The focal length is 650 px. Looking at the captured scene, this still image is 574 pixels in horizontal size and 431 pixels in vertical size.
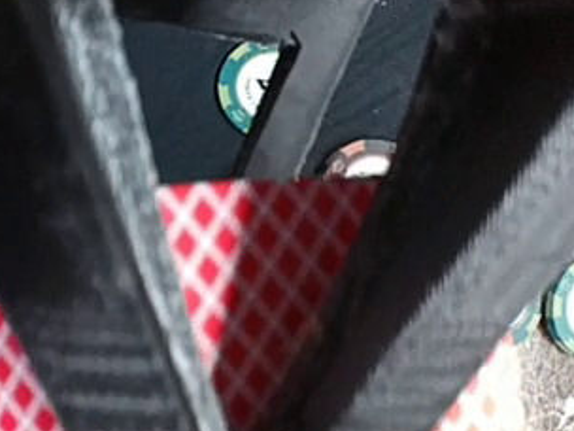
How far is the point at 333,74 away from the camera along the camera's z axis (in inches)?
4.78

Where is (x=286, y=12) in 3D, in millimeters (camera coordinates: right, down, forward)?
(0, -37, 116)

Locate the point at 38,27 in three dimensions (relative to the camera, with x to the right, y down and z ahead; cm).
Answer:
(-1.4, -1.1, 3.4)

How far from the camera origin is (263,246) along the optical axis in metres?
0.06

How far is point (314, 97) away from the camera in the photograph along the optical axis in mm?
121

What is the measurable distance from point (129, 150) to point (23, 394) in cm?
3.1

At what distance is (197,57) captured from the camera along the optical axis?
238 millimetres

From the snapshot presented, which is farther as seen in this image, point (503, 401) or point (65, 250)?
point (503, 401)

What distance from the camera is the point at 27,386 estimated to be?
57 millimetres

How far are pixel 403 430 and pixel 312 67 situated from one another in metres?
0.08

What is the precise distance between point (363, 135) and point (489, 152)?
198 millimetres

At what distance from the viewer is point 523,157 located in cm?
4.3

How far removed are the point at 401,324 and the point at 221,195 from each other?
0.02 m

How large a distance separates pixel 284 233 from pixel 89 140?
0.085 ft

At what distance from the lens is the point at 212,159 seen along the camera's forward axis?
0.24 m

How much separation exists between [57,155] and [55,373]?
0.055 feet

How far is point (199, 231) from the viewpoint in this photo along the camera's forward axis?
0.193 feet

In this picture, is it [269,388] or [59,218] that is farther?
[269,388]

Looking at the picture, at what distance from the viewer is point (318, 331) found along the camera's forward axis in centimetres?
5.5

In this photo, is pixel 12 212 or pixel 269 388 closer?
pixel 12 212

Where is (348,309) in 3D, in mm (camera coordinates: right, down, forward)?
(5, 8, 53)
